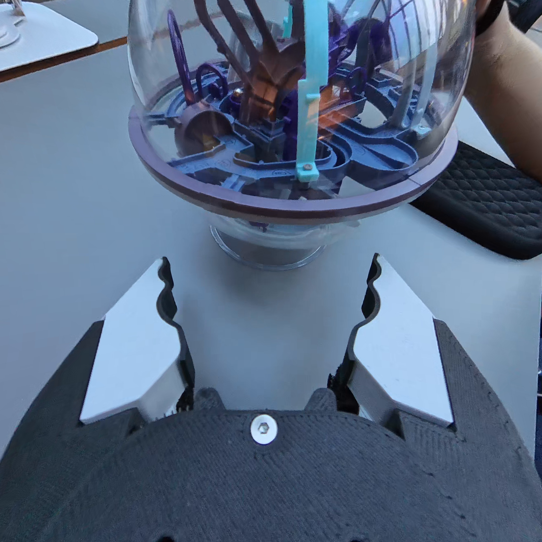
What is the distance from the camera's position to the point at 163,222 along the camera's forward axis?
0.195m

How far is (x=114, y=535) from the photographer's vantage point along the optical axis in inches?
1.48

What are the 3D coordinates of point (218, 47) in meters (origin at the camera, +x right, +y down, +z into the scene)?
(-0.020, -0.086, 0.087)

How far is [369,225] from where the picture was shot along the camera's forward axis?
22.1 cm

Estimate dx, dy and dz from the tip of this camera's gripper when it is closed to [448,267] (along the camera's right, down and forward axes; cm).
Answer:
(16.3, 1.1, 5.6)

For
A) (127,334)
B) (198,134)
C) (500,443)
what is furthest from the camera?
(198,134)

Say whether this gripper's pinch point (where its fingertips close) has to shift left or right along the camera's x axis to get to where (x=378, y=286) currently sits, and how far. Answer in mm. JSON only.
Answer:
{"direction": "right", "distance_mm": 47}

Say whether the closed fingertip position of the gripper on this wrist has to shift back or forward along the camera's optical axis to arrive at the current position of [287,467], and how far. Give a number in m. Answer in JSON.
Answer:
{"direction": "back", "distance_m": 0.108}

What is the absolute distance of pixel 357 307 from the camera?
18.0 centimetres

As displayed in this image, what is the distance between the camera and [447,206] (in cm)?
22.4

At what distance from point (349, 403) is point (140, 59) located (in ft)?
0.692

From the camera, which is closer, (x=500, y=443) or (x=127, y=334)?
(x=500, y=443)

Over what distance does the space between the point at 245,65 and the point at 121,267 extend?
0.153 m

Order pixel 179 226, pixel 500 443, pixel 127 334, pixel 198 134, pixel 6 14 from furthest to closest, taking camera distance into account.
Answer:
1. pixel 6 14
2. pixel 179 226
3. pixel 198 134
4. pixel 127 334
5. pixel 500 443

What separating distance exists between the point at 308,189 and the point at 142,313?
81mm

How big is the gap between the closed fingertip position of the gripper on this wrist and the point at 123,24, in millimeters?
478

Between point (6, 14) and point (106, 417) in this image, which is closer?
point (106, 417)

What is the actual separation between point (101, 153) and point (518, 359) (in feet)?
1.322

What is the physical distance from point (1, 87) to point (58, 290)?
0.908ft

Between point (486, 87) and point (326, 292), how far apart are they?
0.292m

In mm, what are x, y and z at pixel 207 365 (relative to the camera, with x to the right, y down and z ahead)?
(-41, 61, 147)

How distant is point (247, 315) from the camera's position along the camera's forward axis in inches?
6.55

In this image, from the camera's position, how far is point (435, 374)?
64mm

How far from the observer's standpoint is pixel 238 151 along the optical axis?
0.321ft

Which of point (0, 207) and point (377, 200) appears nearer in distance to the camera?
point (377, 200)

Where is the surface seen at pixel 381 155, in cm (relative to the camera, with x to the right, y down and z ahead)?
(4.6, -4.8, 9.4)

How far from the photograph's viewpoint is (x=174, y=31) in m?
0.087
